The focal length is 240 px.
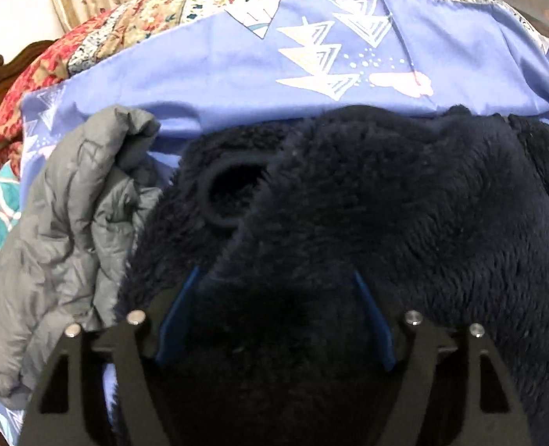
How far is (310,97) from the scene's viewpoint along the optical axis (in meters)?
0.222

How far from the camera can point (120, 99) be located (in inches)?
10.33

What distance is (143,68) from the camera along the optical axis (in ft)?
0.853

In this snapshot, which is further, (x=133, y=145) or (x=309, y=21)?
(x=309, y=21)

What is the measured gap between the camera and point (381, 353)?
0.069 meters

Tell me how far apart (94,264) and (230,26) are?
12.80 inches

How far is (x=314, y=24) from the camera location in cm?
22.7

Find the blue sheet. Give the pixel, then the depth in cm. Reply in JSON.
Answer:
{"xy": [206, 77], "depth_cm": 24.4}

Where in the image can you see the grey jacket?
(61, 230)

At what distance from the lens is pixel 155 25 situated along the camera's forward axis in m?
0.257

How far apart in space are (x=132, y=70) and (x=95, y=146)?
22.9 centimetres

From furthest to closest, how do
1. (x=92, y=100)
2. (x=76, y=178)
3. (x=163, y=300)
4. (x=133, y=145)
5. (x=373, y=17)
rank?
1. (x=92, y=100)
2. (x=373, y=17)
3. (x=133, y=145)
4. (x=76, y=178)
5. (x=163, y=300)

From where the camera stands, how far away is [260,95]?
0.222m

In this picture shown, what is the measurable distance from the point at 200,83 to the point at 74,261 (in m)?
0.234

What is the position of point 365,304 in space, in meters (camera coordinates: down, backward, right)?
(0.034, -0.091, 0.038)

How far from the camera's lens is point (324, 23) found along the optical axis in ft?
0.738

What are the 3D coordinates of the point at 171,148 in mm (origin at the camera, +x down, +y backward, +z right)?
(-90, -264, -125)

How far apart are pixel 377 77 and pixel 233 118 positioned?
6.80 inches

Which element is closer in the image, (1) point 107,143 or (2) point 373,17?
(1) point 107,143
